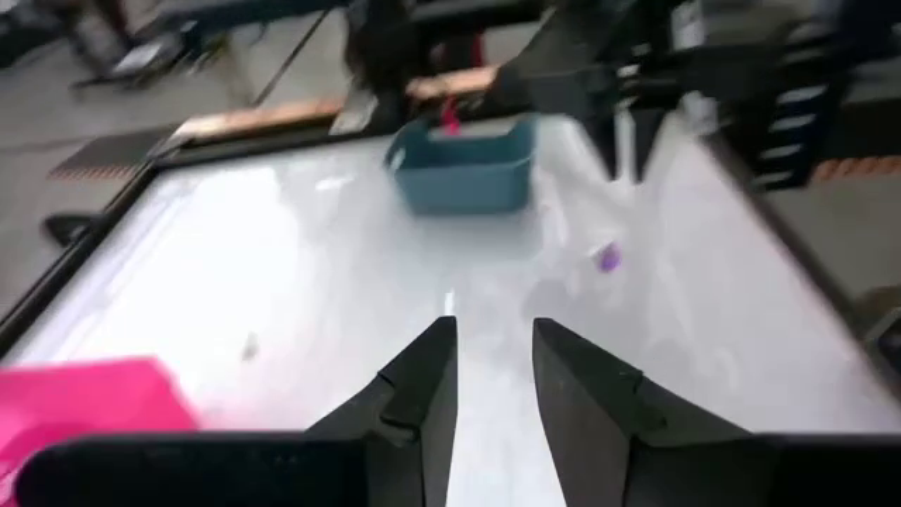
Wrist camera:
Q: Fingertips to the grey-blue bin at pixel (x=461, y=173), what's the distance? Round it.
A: 34 centimeters
